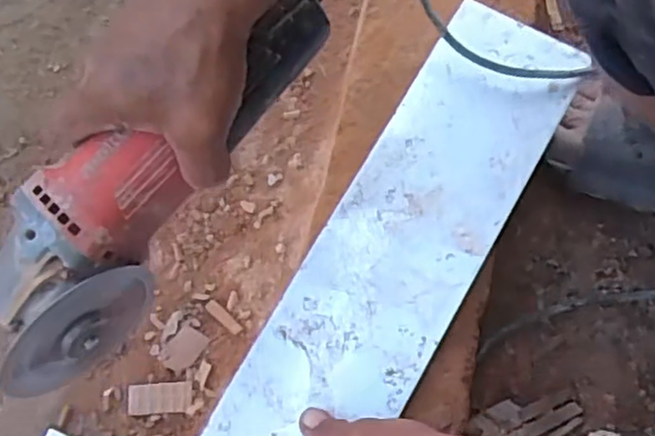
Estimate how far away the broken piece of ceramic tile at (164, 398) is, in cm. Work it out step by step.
Endpoints: (127, 401), (194, 396)
Real size ≈ 5.4 cm
Size in pixels = √((194 − 127)² + (401 − 396)²) = 67 px
Focal length ≈ 670 px
Depth = focal length × real size ÷ size in pixels = 670 × 5.4 ÷ 67 = 54.0 cm
